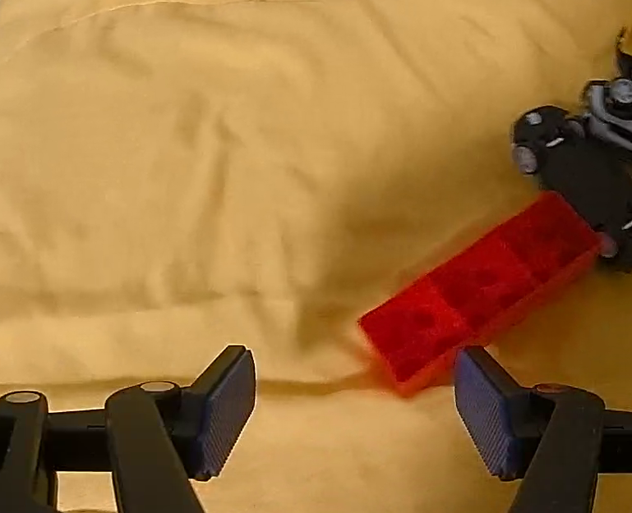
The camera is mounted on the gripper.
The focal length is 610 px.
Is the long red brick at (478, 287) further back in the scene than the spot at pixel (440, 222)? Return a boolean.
False

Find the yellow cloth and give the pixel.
(207, 148)

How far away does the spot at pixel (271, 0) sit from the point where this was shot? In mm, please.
252

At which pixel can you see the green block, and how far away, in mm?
Can't see any green block

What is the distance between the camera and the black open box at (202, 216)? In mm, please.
Black open box not found

